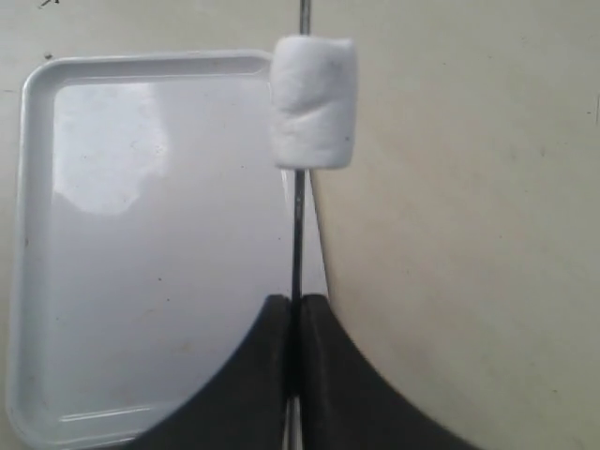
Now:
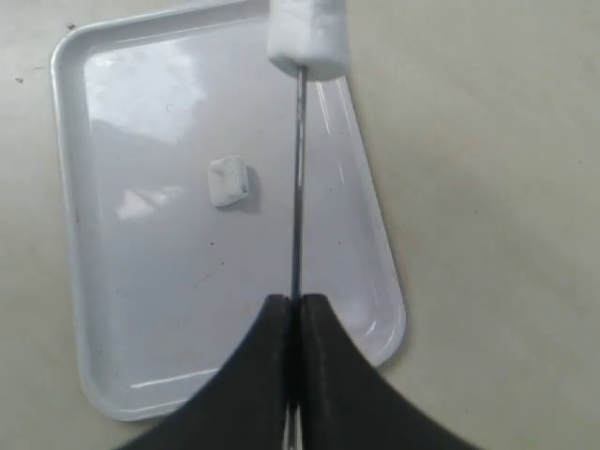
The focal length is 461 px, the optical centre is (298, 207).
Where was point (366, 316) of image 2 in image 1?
hidden
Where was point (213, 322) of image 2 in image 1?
[151, 357]
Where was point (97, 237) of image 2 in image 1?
[45, 263]
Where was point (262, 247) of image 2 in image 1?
[209, 288]
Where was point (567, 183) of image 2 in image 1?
[489, 255]
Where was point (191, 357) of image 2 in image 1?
[125, 392]
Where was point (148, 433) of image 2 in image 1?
on the gripper
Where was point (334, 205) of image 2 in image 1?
[282, 254]
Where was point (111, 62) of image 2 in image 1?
[83, 95]
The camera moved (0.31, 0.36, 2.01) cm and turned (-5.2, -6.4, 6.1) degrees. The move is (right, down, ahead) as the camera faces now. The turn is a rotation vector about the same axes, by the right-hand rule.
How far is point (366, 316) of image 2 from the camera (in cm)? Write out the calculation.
In image 1: hidden, so can't triangulate
Depth ≈ 27.6 cm
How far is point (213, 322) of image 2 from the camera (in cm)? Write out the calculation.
In image 1: (151, 357)
Lens distortion: small
With the camera's turn undone = (151, 357) rotated by (5.2, 6.4, -6.1) degrees = (222, 320)
Disparity in x = 222 - 213 = 9 px, too small to triangulate
Depth ≈ 27.5 cm
